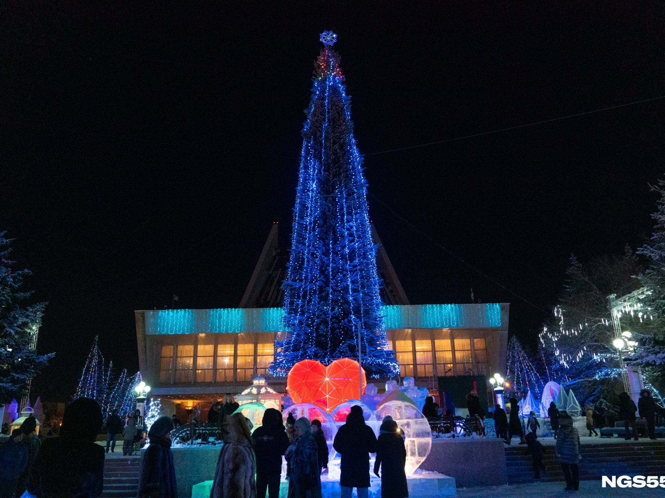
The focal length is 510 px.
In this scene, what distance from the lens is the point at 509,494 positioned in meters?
9.93

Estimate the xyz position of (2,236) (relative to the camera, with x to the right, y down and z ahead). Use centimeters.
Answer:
(-1438, -53, 2241)

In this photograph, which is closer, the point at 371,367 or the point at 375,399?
the point at 375,399

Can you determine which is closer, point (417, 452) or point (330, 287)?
point (417, 452)

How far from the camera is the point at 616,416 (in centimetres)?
2614

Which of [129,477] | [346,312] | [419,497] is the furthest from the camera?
[346,312]

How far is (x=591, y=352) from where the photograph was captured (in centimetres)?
3359

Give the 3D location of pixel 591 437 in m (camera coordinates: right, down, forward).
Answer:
(9.53, 6.95, 18.37)

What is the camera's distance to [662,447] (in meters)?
13.7

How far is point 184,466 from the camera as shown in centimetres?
1156

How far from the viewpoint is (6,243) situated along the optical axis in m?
22.7

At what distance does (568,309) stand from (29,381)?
110 feet

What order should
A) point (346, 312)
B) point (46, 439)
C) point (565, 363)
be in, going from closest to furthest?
point (46, 439) < point (346, 312) < point (565, 363)

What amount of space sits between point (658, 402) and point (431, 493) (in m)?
20.5

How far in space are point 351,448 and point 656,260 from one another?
2023 cm

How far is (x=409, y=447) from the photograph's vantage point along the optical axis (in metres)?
10.1

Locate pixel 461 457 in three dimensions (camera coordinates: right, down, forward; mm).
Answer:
(2941, 4778, 11482)

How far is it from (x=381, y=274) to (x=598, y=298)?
16.6m

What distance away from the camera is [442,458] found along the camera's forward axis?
1151 cm

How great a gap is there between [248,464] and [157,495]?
0.79 metres

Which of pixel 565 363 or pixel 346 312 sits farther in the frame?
pixel 565 363

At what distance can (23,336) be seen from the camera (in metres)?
21.7

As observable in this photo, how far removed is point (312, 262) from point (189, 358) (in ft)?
65.9
